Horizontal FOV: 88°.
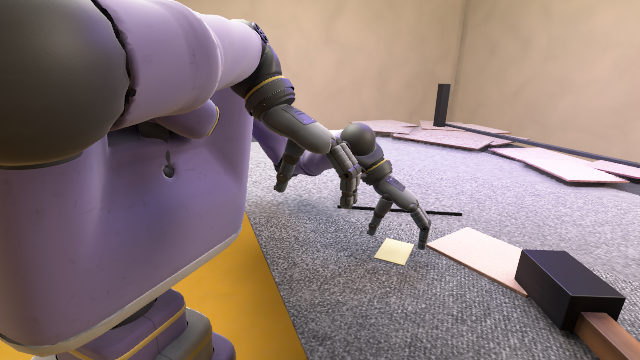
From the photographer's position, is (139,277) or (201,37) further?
(139,277)

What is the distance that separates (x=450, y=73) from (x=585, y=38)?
1.160m

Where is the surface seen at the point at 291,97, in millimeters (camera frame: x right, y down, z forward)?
(-35, -101, 404)

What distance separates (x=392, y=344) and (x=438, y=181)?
30.56 inches

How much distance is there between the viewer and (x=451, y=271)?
60.8 cm

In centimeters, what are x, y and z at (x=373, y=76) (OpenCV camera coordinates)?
(47.7, -92.3, 295.0)

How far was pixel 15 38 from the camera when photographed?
12.0 centimetres

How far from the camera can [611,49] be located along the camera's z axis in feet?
6.743

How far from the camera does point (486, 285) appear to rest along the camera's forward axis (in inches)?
22.41

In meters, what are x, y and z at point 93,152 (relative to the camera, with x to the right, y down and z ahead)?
(-0.255, -0.031, 0.373)

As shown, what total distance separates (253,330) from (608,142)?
2415mm

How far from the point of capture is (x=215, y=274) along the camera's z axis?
6.146ft

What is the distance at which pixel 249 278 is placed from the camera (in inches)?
72.60

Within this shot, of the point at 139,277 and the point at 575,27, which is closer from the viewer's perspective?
the point at 139,277

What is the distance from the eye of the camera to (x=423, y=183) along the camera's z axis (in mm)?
1065

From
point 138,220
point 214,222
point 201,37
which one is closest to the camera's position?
point 201,37

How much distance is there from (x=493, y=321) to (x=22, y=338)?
61.1 cm

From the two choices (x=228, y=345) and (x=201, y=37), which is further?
(x=228, y=345)

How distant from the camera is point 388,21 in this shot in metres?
2.848

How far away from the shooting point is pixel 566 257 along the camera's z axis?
1.748 feet

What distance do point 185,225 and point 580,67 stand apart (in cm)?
272.9

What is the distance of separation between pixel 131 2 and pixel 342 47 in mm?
2790

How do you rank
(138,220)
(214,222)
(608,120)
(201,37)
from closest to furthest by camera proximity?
(201,37) < (138,220) < (214,222) < (608,120)
